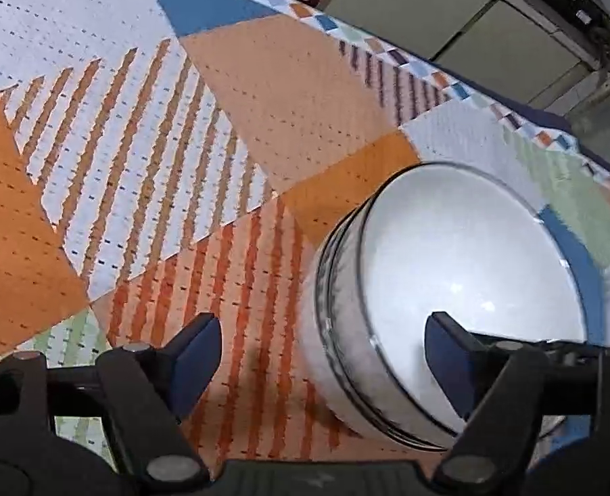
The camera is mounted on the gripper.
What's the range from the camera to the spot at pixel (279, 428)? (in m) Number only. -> 0.226
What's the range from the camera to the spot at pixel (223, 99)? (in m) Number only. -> 0.287
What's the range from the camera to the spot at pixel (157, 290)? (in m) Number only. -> 0.225
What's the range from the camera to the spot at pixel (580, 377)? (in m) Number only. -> 0.083
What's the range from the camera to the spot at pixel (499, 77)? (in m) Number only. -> 1.236
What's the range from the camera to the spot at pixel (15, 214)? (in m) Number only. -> 0.205
